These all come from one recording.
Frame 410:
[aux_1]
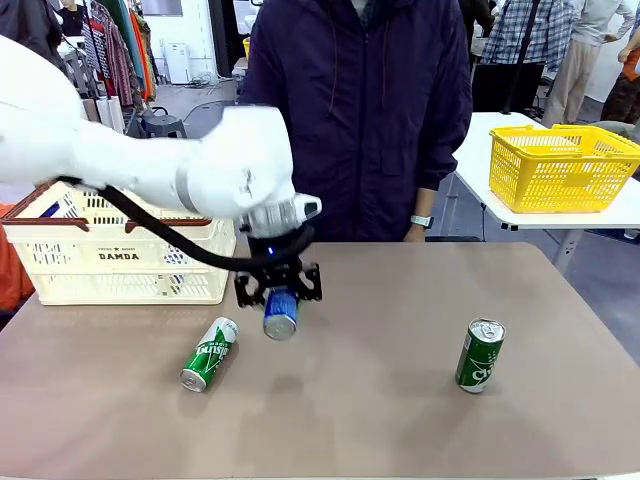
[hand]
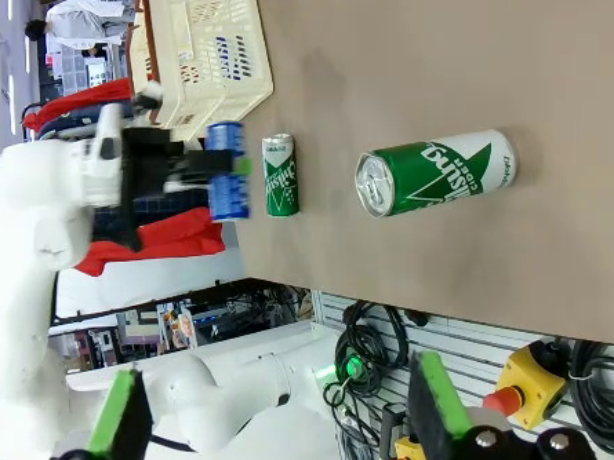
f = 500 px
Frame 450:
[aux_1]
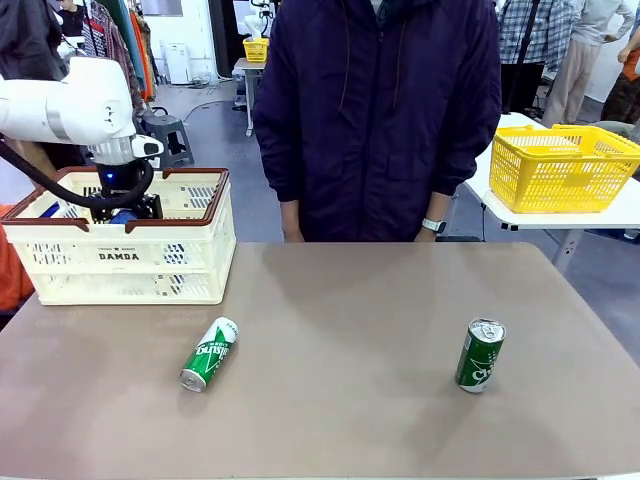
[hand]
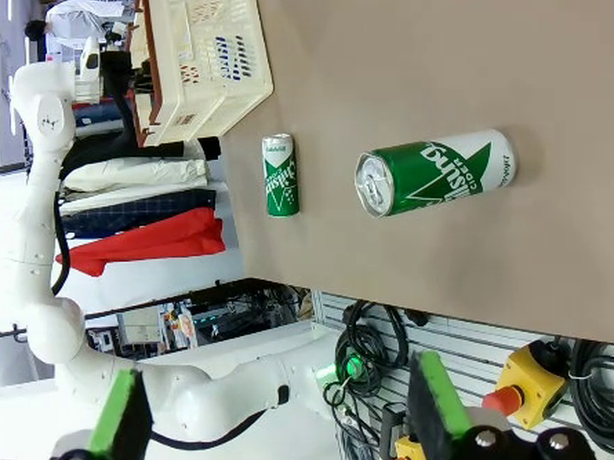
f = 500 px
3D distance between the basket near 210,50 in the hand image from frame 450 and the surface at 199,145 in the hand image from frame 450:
56.6 inches
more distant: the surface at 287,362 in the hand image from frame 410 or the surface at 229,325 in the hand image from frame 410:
the surface at 229,325 in the hand image from frame 410
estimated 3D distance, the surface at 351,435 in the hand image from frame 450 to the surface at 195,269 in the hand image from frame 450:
74.2 inches
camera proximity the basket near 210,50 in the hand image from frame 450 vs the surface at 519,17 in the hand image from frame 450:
the surface at 519,17 in the hand image from frame 450
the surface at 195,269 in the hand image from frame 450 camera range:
111.7 inches
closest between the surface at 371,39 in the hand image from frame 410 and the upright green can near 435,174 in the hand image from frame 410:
the upright green can near 435,174 in the hand image from frame 410
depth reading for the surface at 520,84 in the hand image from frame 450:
14.8 inches
